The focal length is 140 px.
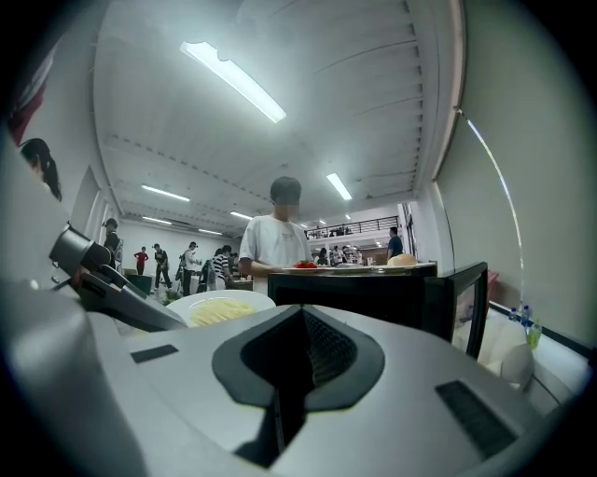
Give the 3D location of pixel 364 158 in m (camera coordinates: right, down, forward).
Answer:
(1.078, -1.361, 2.171)

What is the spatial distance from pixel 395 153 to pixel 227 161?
2932 mm

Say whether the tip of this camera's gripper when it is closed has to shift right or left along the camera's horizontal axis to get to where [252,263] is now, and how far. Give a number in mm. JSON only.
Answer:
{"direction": "left", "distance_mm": 252}

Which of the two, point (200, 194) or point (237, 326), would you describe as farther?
point (200, 194)

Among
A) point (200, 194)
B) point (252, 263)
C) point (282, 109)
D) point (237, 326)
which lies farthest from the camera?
point (200, 194)

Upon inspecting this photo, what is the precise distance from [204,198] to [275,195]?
370.6cm

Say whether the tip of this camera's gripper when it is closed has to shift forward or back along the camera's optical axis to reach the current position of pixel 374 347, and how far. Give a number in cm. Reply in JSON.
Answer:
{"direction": "back", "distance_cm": 5.4}

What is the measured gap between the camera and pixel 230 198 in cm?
353.5

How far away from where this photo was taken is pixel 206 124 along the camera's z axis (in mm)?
1380

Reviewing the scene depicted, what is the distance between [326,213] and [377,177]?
73.46 inches

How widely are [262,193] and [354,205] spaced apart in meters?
2.536

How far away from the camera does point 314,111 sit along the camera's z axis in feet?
4.533

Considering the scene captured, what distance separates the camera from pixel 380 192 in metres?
3.253

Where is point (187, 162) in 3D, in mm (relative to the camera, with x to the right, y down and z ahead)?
(-2109, -1368, 2005)

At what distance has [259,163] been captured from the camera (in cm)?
231.5

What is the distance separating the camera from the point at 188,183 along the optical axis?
2.645 metres

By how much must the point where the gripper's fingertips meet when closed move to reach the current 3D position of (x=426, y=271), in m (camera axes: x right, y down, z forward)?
(0.177, -0.005, 0.047)

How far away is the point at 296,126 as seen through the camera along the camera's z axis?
5.254 ft

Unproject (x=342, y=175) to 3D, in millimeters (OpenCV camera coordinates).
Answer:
(823, -1247, 2692)

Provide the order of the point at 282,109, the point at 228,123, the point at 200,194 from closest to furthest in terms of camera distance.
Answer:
the point at 282,109
the point at 228,123
the point at 200,194

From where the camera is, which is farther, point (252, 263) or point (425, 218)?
point (425, 218)

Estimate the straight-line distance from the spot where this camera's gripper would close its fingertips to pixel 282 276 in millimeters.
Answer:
252

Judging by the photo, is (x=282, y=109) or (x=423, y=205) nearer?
(x=282, y=109)

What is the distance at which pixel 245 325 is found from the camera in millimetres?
71

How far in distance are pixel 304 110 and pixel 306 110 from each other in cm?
2.3

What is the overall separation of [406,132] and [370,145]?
0.581 m

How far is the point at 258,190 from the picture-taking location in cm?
323.6
